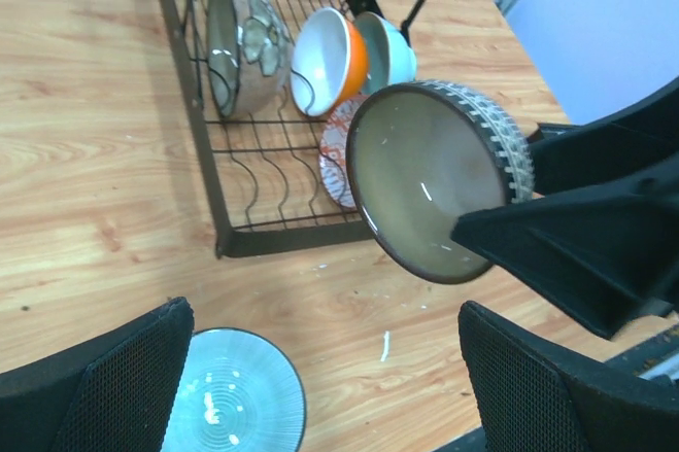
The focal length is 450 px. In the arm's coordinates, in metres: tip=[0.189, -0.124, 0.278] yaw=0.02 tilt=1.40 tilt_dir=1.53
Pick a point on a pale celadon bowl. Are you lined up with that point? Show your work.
Pale celadon bowl: at (232, 412)
Where the gripper would land if it went straight down: (219, 411)
Error right in the image ≈ 0.010 m
Error up in the image ≈ 0.001 m
Image right, in the arm's axes = (cos(yaw), sin(yaw)) = (cos(0.02), sin(0.02)) = (1.000, 0.020)
Image up, in the arm's axes = (-sin(yaw), cos(yaw)) = (-0.020, 1.000)
Move = error right * image right + error up * image up = 0.010 * (1.000, 0.020) + 0.001 * (-0.020, 1.000) = (0.010, 0.001) m
New position = tip + move = (0.189, -0.124) + (0.010, 0.001) = (0.199, -0.123) m
Length of the move = sqrt(0.010^2 + 0.001^2) = 0.010 m
Lined up (within 0.02 m)? 0.010 < 0.02, so yes
